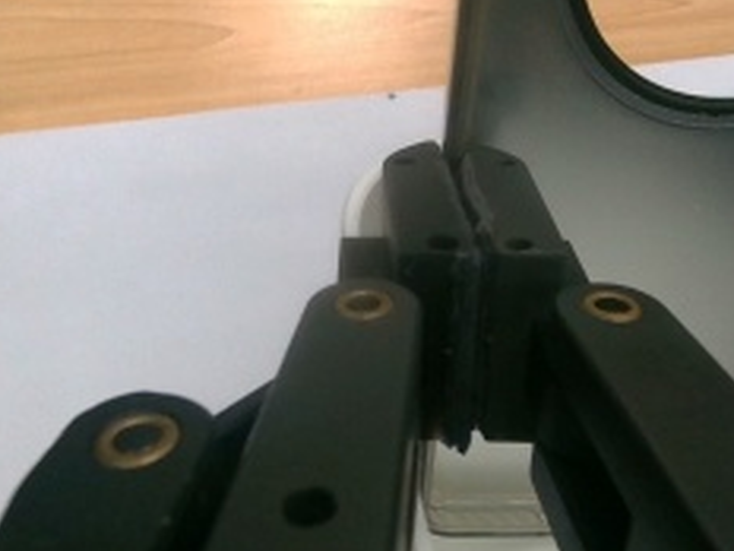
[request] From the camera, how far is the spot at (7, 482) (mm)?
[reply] 188 mm
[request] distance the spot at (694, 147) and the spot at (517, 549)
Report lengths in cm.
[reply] 12.1 cm
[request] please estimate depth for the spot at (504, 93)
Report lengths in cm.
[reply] 11.4 cm
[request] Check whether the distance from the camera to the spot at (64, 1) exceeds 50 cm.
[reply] no
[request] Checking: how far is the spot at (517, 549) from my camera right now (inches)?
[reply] 7.4 in
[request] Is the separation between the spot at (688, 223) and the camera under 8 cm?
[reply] no
